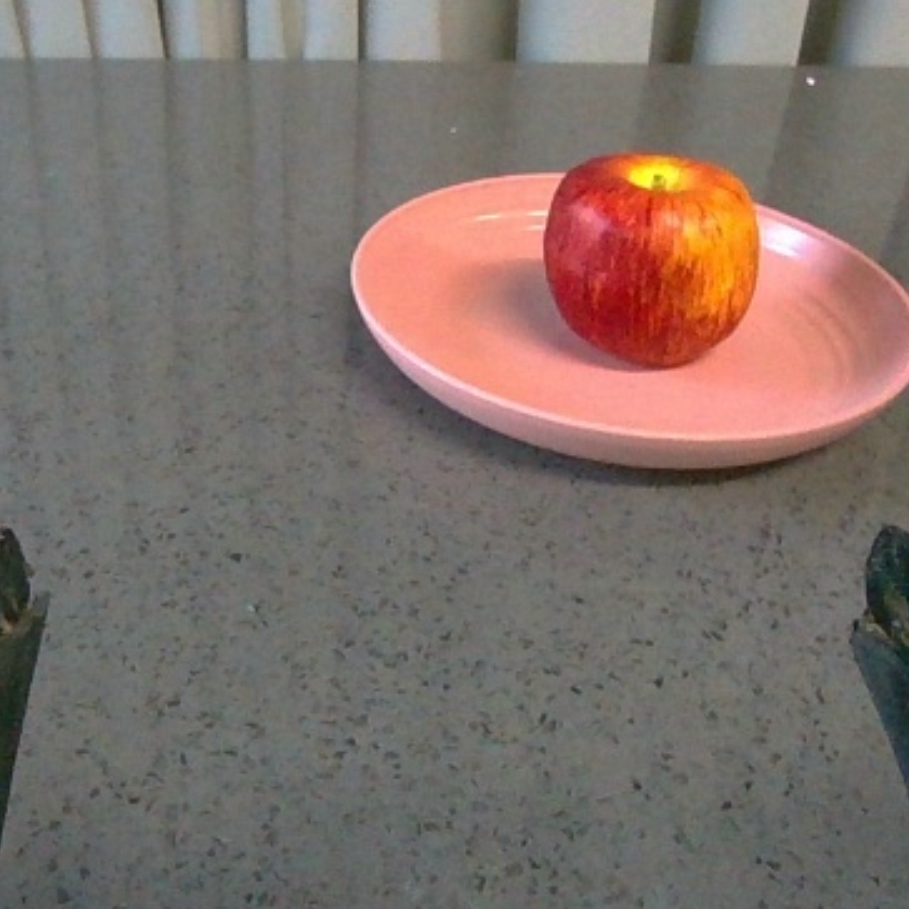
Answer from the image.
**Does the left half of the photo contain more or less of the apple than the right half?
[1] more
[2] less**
2

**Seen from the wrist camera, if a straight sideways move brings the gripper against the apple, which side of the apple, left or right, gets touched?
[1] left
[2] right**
1

